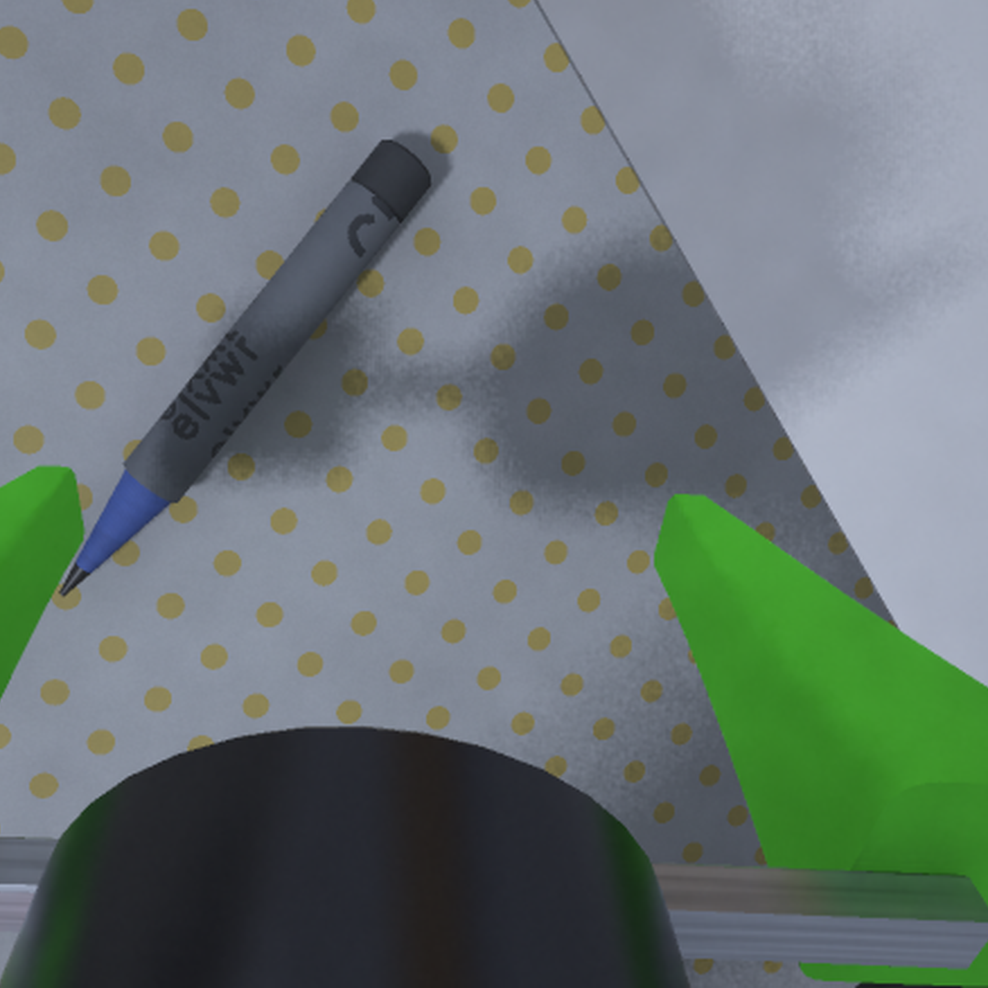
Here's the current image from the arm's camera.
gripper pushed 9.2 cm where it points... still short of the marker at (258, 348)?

No.

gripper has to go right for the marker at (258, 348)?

No.

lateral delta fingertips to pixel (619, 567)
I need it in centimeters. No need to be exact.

Estimate: 7 cm to the right.

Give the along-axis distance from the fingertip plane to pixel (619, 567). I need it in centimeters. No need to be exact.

Roughly 5 cm.

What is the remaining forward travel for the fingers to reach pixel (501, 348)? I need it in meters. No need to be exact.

Something like 0.07 m.

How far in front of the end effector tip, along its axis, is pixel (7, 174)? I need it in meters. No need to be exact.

Pixel (7, 174) is 0.06 m ahead.

